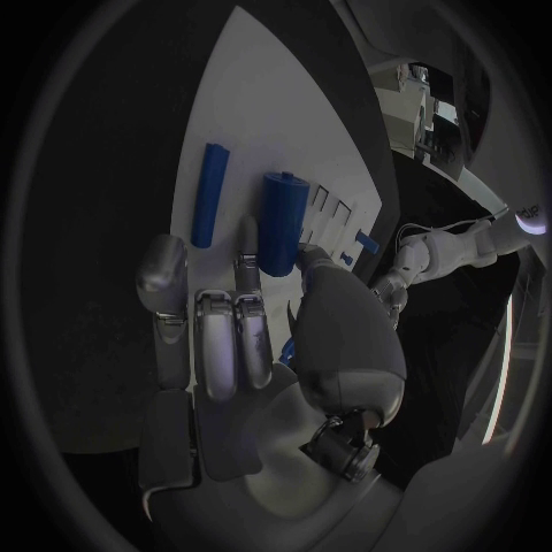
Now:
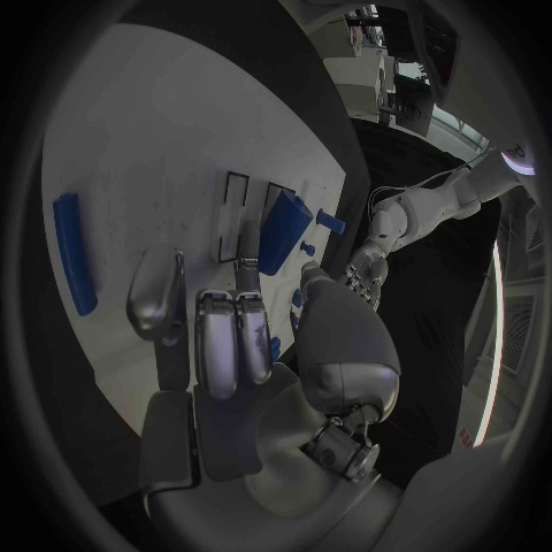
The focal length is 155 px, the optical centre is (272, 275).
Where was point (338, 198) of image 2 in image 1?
[373, 222]
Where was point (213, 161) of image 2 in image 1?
[306, 168]
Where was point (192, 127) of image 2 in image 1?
[300, 139]
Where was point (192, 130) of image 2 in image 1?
[299, 141]
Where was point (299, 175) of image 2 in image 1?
[351, 196]
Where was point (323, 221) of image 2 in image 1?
[360, 239]
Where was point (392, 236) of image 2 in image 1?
[414, 270]
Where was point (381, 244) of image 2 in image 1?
[404, 275]
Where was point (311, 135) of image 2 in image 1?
[364, 166]
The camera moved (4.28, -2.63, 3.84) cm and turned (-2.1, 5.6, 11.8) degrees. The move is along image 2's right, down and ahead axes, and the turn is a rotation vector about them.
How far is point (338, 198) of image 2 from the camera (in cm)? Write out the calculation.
Match in image 1: (373, 222)
Lens distortion: too large to triangulate
Depth ≈ 28.9 cm
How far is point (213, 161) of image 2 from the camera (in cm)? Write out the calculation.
Match in image 1: (306, 168)
Lens distortion: too large to triangulate
Depth ≈ 9.2 cm
